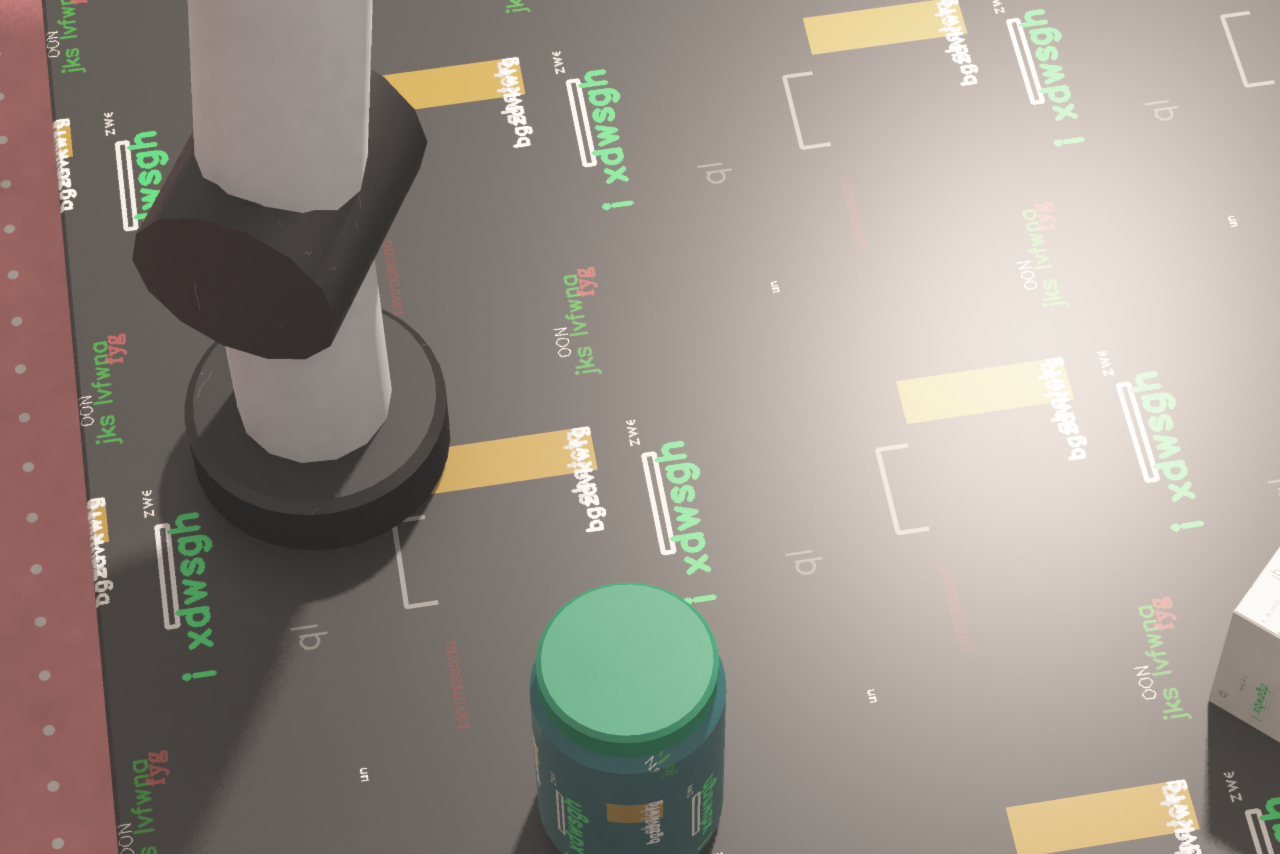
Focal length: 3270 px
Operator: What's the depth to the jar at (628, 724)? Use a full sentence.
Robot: The distance between the camera and the jar at (628, 724) comes out to 1150 mm.
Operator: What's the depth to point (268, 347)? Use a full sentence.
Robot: The distance between the camera and point (268, 347) comes out to 1214 mm.
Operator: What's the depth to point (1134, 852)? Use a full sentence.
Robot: The distance between the camera and point (1134, 852) comes out to 1246 mm.
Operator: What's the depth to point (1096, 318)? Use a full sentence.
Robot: The distance between the camera and point (1096, 318) comes out to 1383 mm.
